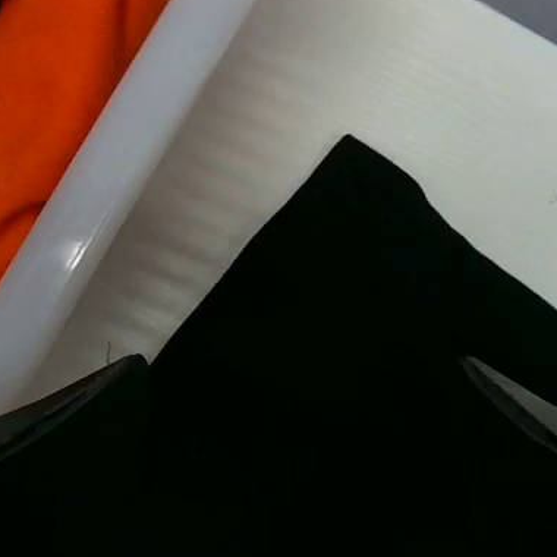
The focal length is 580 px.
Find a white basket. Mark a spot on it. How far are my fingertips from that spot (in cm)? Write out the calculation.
Where the fingertips would meet: at (300, 367), depth ~ 14.9 cm
White basket: at (88, 222), depth ~ 13.4 cm
Ahead = object depth - fingertip depth = 13.4 - 14.9 = -1.5 cm
Right of the fingertips ~ -4.9 cm
Down from the fingertips ~ -3.6 cm
Distance = sqrt(ahead**2 + right**2 + down**2) = sqrt((-1.5)**2 + (-4.9)**2 + (-3.6)**2) = 6.3 cm
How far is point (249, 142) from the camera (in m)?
0.217
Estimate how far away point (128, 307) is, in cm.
21.0
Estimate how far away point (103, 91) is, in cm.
14.4
